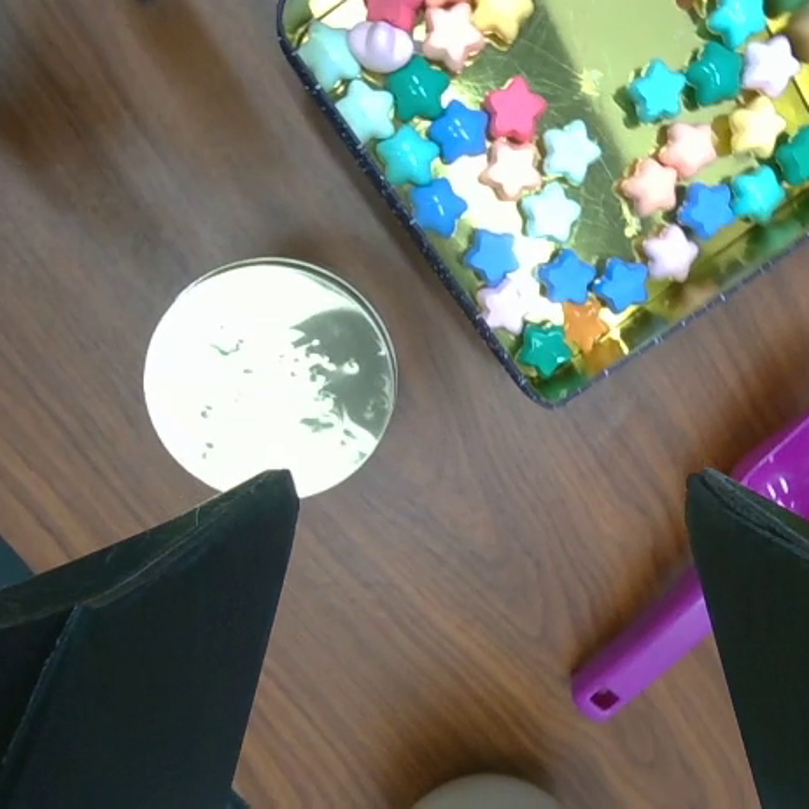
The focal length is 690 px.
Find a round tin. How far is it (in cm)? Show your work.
Position in the image: (272, 366)
Edge pixels: (146, 365), (394, 386)
Apparent size = sqrt((394 - 146)^2 + (386 - 365)^2) = 249 px
Real size: about 8.0 cm
Depth = focal length * real size / apparent size = 690 * 8.0 / 249 = 22.2 cm
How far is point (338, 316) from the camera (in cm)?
22.9
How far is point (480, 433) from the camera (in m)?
0.317
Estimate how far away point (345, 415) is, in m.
0.238
